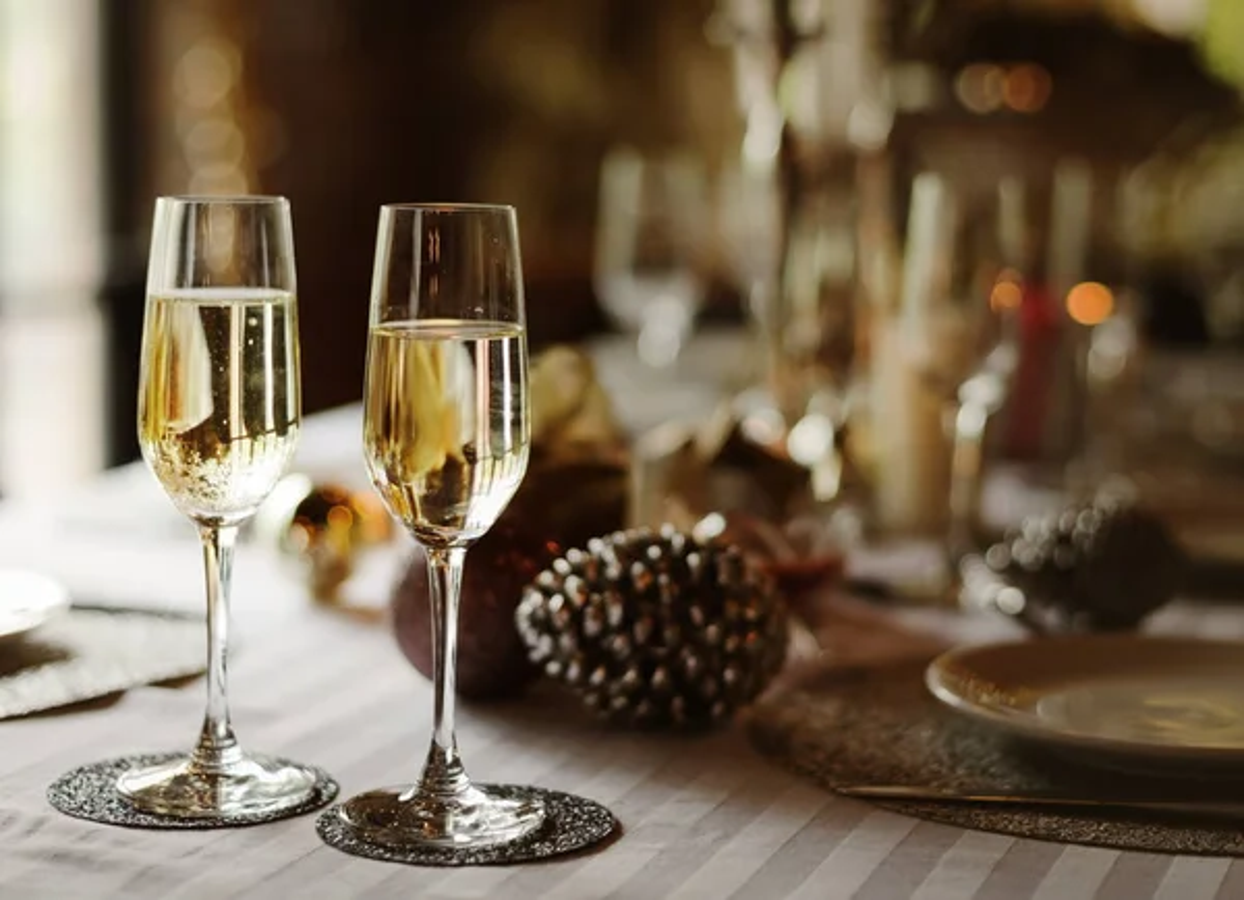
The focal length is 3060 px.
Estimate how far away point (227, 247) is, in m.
1.05
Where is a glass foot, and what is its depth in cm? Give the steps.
Pixel: (440, 818)
Edges: (338, 813), (544, 818)
Span in the image = √((544 − 338)² + (818 − 813)²) = 206 px
Real span ≈ 6.9 cm
Depth = focal length × real span ÷ span in the image = 3060 × 6.9 ÷ 206 = 102.5 cm
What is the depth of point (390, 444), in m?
1.01
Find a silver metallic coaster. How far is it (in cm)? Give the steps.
Pixel: (533, 847)
Edges: (328, 845), (618, 824)
Span in the image = √((618 − 328)² + (845 − 824)²) = 291 px
Real span ≈ 9.7 cm
Depth = focal length × real span ÷ span in the image = 3060 × 9.7 ÷ 291 = 102.0 cm
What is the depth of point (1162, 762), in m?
1.06
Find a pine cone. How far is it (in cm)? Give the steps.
Pixel: (656, 627)
Edges: (517, 610), (784, 645)
Span in the image = √((784 − 517)² + (645 − 610)²) = 269 px
Real span ≈ 10.1 cm
Depth = focal length × real span ÷ span in the image = 3060 × 10.1 ÷ 269 = 114.9 cm
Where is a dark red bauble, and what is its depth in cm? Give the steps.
Pixel: (509, 573)
Edges: (426, 675), (602, 465)
Span in the image = √((602 − 426)² + (675 − 465)²) = 274 px
Real span ≈ 10.8 cm
Depth = focal length × real span ÷ span in the image = 3060 × 10.8 ÷ 274 = 120.6 cm
